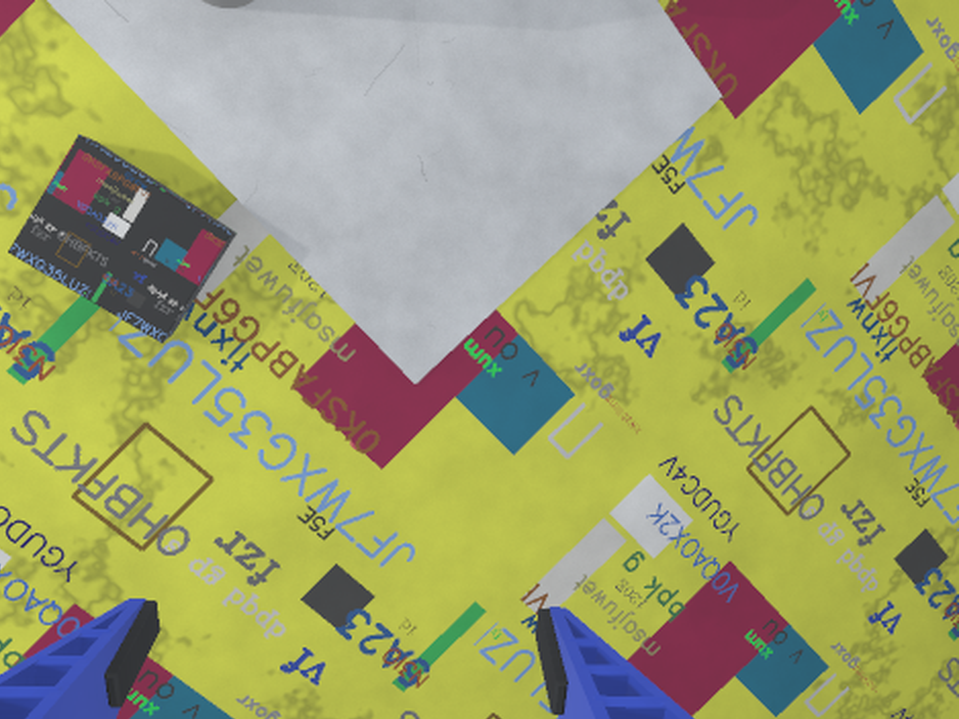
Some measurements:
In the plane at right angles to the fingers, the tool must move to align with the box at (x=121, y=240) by 12.5 cm left and 2.4 cm up.
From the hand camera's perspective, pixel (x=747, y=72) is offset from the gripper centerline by 9.9 cm up.
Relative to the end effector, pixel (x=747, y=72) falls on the right.
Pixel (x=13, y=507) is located 33.1 cm from the end effector's fingertips.
